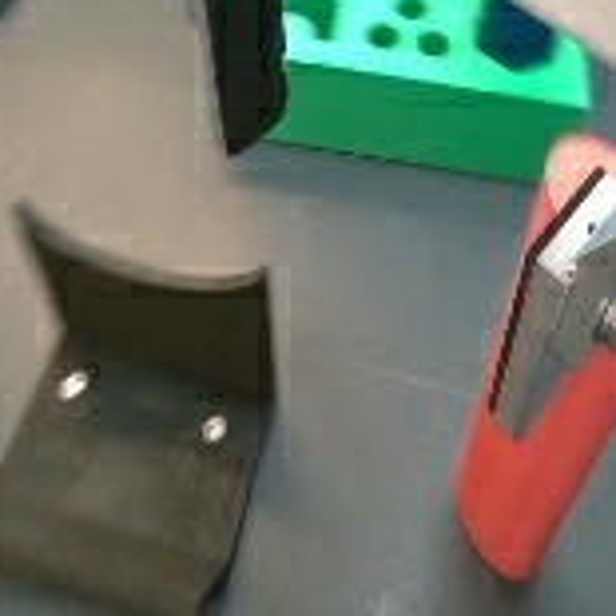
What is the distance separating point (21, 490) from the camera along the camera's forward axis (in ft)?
0.970

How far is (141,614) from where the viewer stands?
273 mm

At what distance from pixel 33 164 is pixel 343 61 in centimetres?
20.6

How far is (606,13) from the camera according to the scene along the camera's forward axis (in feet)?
0.234

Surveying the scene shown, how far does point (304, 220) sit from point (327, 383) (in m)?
0.092

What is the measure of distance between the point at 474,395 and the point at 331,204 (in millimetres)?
131

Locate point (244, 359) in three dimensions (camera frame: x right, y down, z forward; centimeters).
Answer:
(-3.1, 1.9, 30.7)

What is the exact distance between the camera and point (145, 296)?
0.974ft

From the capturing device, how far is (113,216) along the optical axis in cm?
39.2

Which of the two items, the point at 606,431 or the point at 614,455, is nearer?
the point at 606,431

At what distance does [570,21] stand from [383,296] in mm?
286

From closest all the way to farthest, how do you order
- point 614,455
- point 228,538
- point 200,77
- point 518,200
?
point 228,538
point 614,455
point 518,200
point 200,77

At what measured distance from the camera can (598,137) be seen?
42.3 centimetres

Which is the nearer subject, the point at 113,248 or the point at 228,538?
the point at 228,538

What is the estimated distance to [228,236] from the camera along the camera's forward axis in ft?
1.256

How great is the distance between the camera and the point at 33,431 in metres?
0.311

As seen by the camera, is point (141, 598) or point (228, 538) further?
point (228, 538)

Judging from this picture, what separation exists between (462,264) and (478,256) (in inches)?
0.45

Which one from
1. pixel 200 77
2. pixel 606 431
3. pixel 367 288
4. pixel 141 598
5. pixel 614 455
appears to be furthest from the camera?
pixel 200 77

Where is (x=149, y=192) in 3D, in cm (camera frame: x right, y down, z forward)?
(-10.0, -5.4, 40.2)

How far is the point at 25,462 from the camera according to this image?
0.303 m

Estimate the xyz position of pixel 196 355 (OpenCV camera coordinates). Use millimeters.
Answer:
(-55, 18, 314)

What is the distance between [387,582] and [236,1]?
0.205m
